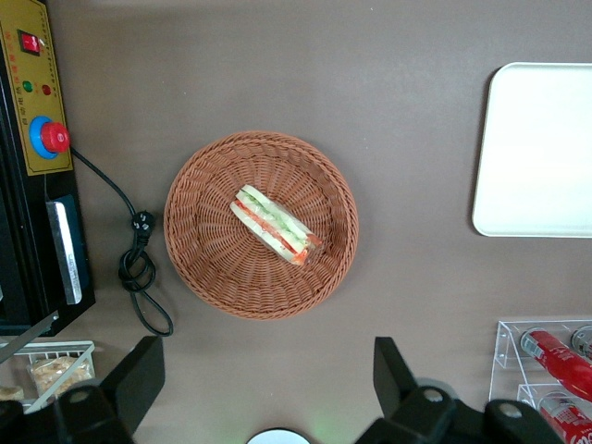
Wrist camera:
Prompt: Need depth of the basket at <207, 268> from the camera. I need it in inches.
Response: The camera is separated from the basket at <207, 268> by 23.3 in.

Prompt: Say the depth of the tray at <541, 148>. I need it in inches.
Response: In camera coordinates, the tray at <541, 148> has a depth of 22.0 in.

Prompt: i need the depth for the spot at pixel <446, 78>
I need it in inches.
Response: The photo places the spot at pixel <446, 78> at a depth of 21.2 in.

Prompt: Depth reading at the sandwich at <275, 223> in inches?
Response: The z-distance from the camera to the sandwich at <275, 223> is 19.4 in.

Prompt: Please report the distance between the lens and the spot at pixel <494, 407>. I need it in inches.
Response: The depth of the spot at pixel <494, 407> is 3.9 in.

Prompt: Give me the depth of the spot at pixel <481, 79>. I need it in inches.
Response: The spot at pixel <481, 79> sits 21.2 in from the camera.

